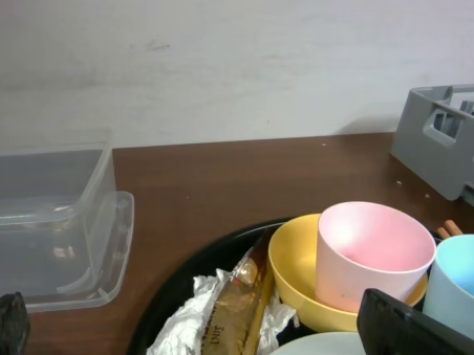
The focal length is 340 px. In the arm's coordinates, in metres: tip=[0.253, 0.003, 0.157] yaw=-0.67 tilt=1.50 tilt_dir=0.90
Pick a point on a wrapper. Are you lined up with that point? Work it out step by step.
Wrapper: pixel (216, 314)
Going straight down, the gripper lands: below the picture
Offset right in the picture ~ 0.010 m
Offset up in the picture ~ 0.111 m
Picture right, in the arm's axes = (cos(yaw), sin(yaw)) = (cos(-0.67), sin(-0.67)) = (0.784, -0.621)
Picture up, in the arm's axes = (-sin(yaw), cos(yaw)) = (0.621, 0.784)
Move = offset right * picture right + offset up * picture up = 0.010 * (0.784, -0.621) + 0.111 * (0.621, 0.784) = (0.077, 0.081) m
Goal = tip + move = (0.253, 0.003) + (0.077, 0.081) = (0.330, 0.084) m
Length of the move = sqrt(0.077**2 + 0.081**2) = 0.112 m
Lined up (within 0.02 m)? 0.112 >= 0.02, so no
